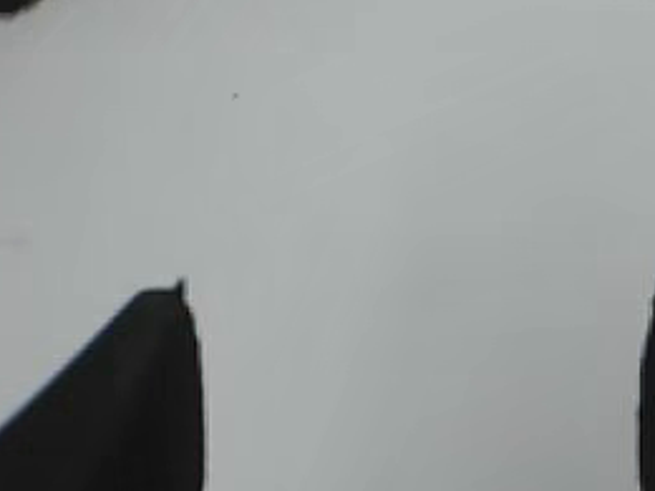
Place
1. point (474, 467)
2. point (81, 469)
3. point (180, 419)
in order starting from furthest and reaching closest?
point (474, 467) → point (180, 419) → point (81, 469)

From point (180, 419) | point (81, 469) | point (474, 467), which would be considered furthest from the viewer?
point (474, 467)

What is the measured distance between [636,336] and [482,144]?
7.6 centimetres

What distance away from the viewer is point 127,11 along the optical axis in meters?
0.410

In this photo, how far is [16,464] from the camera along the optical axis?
8.9 cm

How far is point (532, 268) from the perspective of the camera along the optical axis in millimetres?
362

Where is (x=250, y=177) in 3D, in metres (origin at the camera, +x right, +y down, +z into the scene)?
(-0.023, -0.021, 0.379)

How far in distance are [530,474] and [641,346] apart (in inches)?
1.96

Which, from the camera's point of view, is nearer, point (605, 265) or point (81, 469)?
point (81, 469)

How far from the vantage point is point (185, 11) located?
0.409m

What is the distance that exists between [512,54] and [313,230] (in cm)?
9.1

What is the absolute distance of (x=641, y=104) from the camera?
386 mm

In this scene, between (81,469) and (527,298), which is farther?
(527,298)

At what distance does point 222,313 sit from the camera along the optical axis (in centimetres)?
35.9

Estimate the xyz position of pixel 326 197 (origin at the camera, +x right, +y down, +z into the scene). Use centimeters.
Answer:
(0.0, -1.4, 37.5)

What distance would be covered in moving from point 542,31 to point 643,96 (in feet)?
0.133

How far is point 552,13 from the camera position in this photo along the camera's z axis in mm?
404

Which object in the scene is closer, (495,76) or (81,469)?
(81,469)

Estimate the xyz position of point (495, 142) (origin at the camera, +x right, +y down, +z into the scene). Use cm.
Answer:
(5.2, -3.2, 38.1)

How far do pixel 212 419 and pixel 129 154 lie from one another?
3.53 inches

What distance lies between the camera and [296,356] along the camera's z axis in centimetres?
35.2

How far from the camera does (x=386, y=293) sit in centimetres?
36.0

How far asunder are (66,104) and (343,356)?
0.122m
